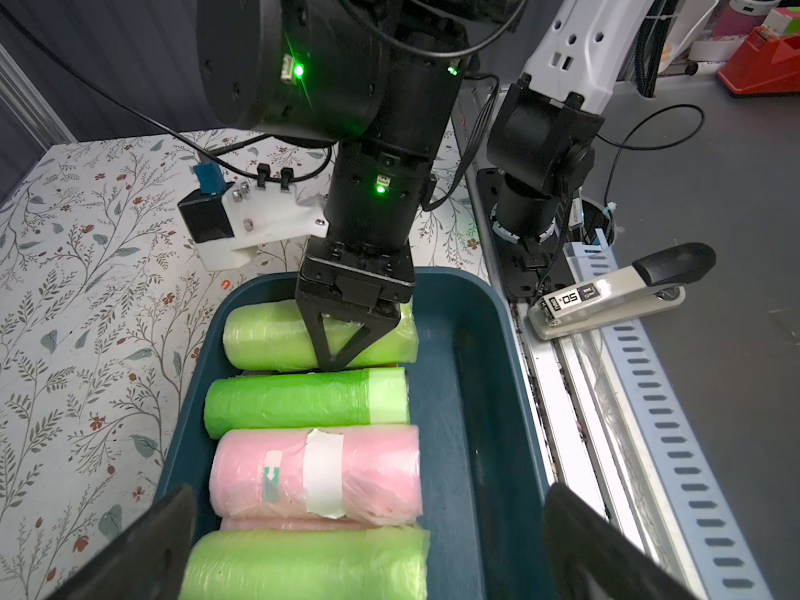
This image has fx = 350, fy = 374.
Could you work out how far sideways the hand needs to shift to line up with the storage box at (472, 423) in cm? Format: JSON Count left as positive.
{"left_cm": -9.1}
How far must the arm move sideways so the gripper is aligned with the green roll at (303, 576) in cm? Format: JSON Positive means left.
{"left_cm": 3.3}
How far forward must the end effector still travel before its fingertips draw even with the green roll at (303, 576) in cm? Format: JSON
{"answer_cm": 4.3}
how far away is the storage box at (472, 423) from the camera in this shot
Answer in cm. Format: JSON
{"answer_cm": 30.0}
